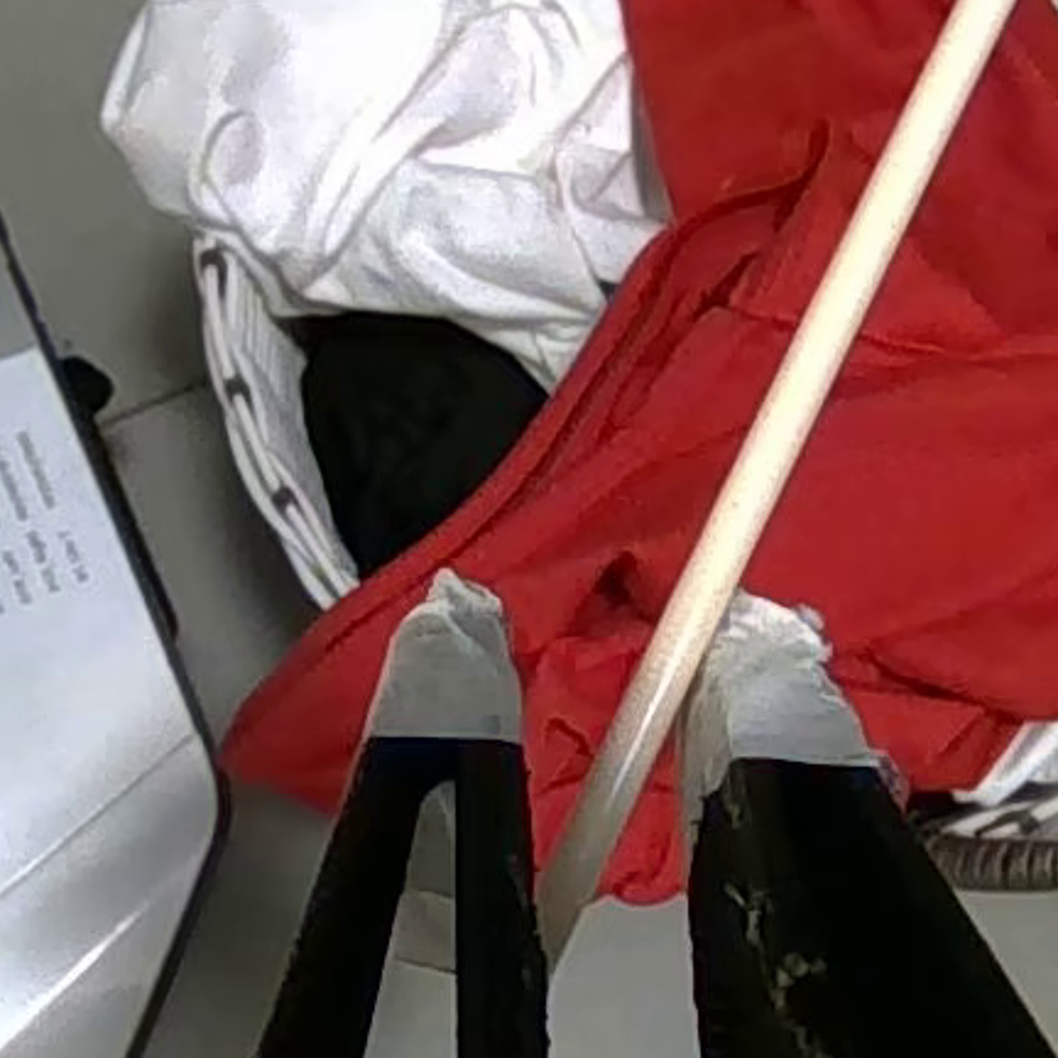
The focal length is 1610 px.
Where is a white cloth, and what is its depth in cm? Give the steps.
Pixel: (366, 111)
Opposite edges: (113, 74), (629, 102)
Span in the image = sqrt((629 - 113)^2 + (102 - 74)^2) = 517 px
Physical span ≈ 15.6 cm
Depth = focal length * physical span / span in the image = 1610 * 15.6 / 517 = 48.6 cm
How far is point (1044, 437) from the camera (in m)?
0.409
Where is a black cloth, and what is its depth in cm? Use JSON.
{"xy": [420, 393], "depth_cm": 52.0}
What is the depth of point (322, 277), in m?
0.498
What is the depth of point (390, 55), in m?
0.471
